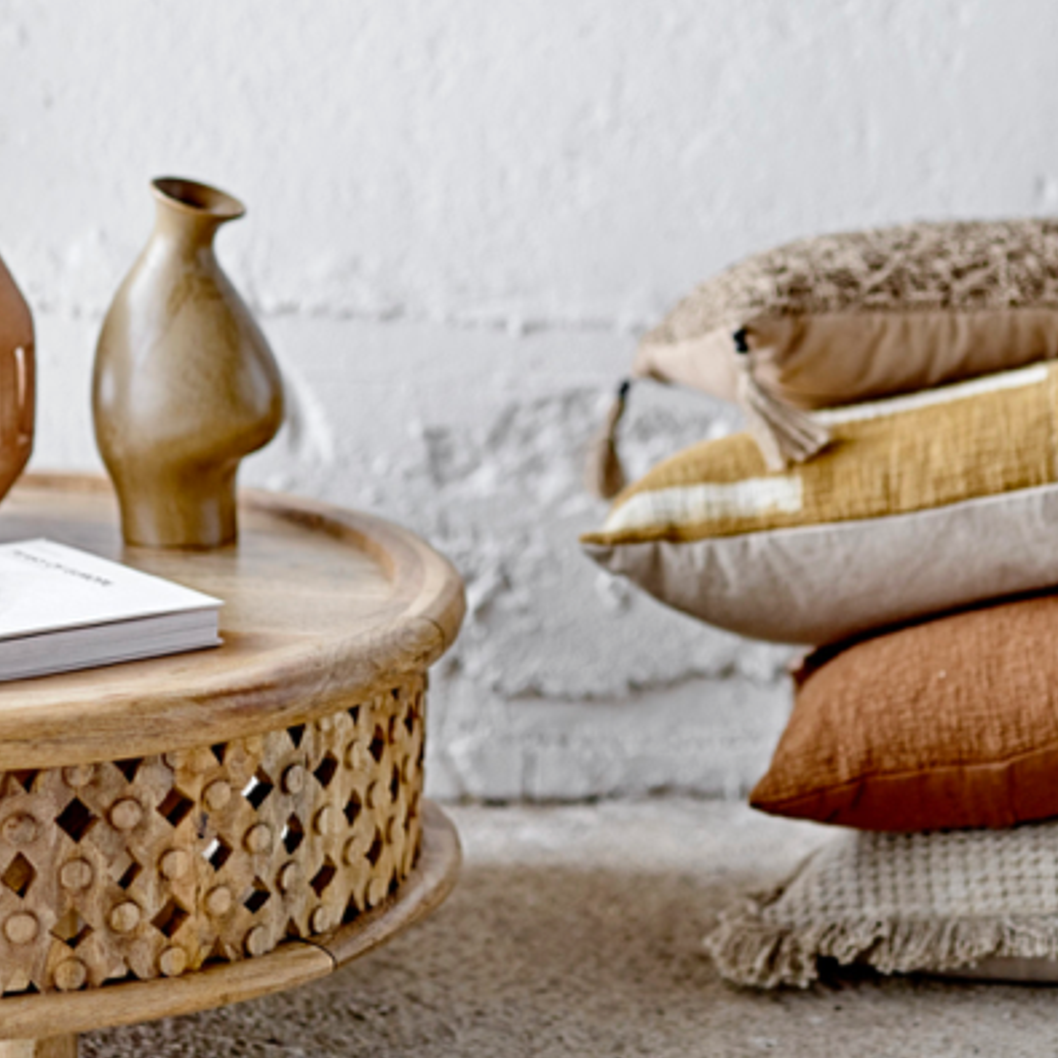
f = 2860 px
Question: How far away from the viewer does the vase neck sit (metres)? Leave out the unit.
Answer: 1.80

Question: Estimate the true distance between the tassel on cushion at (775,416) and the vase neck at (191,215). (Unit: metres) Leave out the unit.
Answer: 0.40

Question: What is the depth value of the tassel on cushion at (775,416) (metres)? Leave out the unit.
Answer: 1.87

